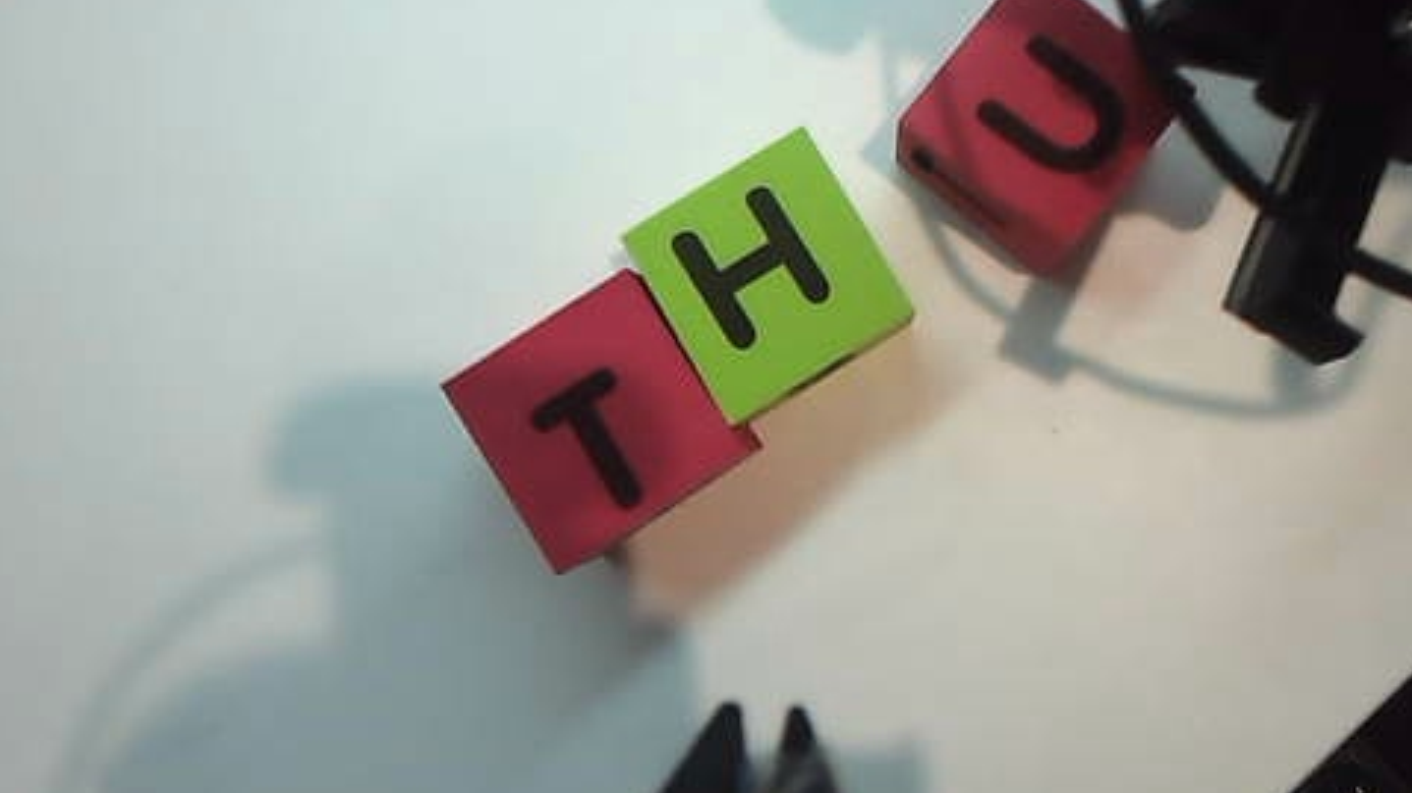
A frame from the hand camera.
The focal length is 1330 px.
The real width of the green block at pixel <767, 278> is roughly 4.9 centimetres.
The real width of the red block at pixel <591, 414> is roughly 5.0 centimetres.
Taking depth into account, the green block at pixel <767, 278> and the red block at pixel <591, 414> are 5.1 centimetres apart.
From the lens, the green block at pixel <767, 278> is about 31.1 centimetres away.
